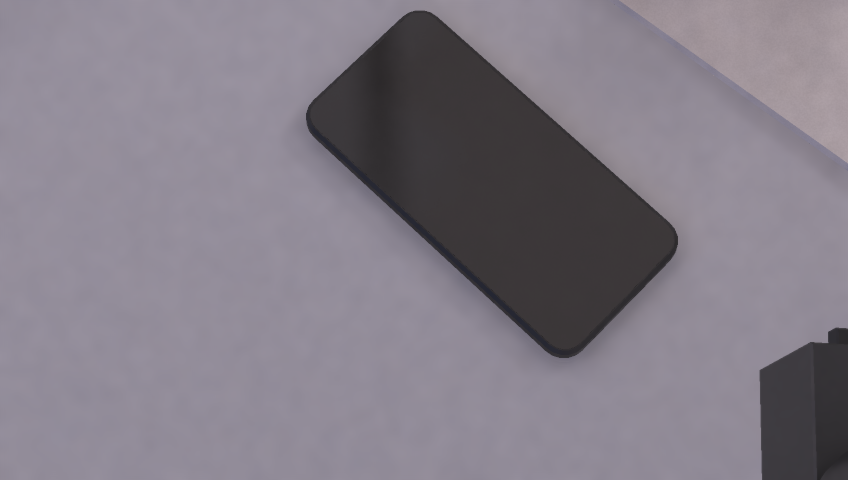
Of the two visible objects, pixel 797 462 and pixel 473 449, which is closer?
pixel 797 462

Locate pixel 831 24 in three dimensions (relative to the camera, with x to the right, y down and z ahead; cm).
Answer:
(17.5, -9.3, 83.0)

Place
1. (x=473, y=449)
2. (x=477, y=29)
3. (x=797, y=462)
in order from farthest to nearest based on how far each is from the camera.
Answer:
(x=477, y=29)
(x=473, y=449)
(x=797, y=462)

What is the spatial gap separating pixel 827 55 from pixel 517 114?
0.447ft

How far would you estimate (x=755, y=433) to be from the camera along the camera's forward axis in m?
0.779

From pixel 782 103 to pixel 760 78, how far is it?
14mm

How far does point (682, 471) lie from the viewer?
0.774m

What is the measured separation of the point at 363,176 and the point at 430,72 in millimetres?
54

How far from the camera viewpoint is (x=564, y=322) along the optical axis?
785 mm

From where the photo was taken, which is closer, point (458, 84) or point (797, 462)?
point (797, 462)

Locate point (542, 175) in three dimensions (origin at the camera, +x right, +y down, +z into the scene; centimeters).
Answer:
(4.9, -2.7, 80.5)

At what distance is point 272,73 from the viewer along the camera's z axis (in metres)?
0.827

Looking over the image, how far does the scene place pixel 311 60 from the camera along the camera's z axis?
82.9 cm

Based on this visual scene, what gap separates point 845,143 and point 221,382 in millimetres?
279

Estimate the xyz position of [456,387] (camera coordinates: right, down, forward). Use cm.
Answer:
(1.3, 6.0, 78.4)

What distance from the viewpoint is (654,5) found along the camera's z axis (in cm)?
83.2

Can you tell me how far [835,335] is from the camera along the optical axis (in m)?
0.468

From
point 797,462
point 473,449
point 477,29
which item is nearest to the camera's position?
point 797,462

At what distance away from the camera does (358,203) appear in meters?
0.809

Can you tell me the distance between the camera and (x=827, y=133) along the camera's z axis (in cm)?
81.4

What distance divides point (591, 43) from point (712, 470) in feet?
0.629

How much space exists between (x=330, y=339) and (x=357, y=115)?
0.096m

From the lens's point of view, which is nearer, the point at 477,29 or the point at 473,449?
the point at 473,449
